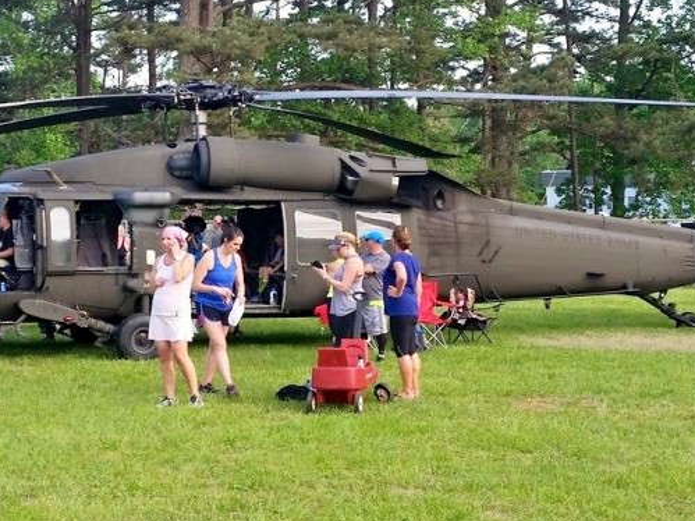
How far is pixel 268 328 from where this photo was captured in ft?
56.7

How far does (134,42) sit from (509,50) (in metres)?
12.3

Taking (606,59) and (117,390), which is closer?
(117,390)

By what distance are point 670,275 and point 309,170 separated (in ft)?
17.8

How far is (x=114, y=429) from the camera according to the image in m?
8.49

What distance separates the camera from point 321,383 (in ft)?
30.5

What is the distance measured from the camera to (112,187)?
43.8ft

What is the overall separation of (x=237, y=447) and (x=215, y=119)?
1958 centimetres

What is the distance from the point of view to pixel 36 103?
37.7 feet

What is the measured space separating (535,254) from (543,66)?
18.7 meters

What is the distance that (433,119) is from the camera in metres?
35.0

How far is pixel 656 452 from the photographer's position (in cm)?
798

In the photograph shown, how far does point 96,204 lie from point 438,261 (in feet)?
14.1

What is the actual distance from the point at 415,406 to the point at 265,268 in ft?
15.8

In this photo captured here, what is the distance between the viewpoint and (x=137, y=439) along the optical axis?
8134mm

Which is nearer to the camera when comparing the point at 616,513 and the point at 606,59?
the point at 616,513

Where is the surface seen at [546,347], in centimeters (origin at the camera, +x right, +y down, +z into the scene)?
(234, 102, 1438)

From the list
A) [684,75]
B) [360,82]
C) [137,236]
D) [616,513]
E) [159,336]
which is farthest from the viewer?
[684,75]

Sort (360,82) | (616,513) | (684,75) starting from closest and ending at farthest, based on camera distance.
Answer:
(616,513)
(360,82)
(684,75)

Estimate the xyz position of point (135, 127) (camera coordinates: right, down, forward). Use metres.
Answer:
(-6.47, -4.07, 36.28)

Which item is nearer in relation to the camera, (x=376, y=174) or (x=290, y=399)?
(x=290, y=399)

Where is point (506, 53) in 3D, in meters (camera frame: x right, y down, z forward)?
(4.41, -5.77, 33.83)

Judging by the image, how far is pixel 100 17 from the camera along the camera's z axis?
38.2 meters
